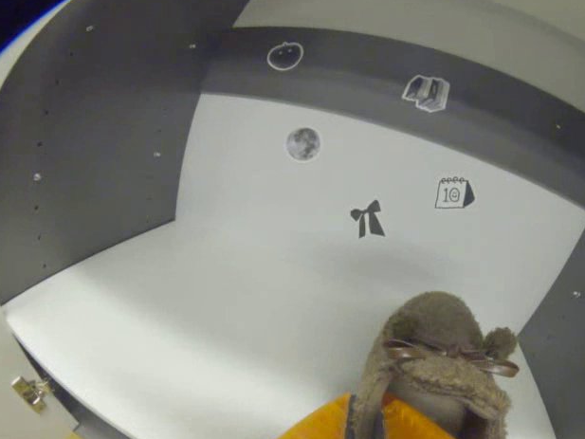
- Judging by depth only, is the point at (583,341) nearer to the viewer than the sticker-dotted back panel at (368,164)?
(A) Yes (B) No
- (A) Yes
- Compute the depth of the shelf at (207,325) in camera coordinates.
(A) 170.9 centimeters (B) 87.9 centimeters (C) 23.3 centimeters (D) 45.3 centimeters
- (C) 23.3 centimeters
- Can you see whether the point at (228,360) or the point at (320,289) is farther from the camera?
(A) the point at (228,360) (B) the point at (320,289)
- (B) the point at (320,289)
- Could you tell me how far apart the shelf at (207,325) and the point at (381,84) really are?
(A) 51.7 centimeters (B) 30.3 centimeters (C) 88.4 centimeters (D) 17.7 centimeters
- (B) 30.3 centimeters
- Now find how far the point at (178,90) is from the sticker-dotted back panel at (368,164).
(A) 13.0 centimeters (B) 24.3 centimeters (C) 45.4 centimeters
- (B) 24.3 centimeters
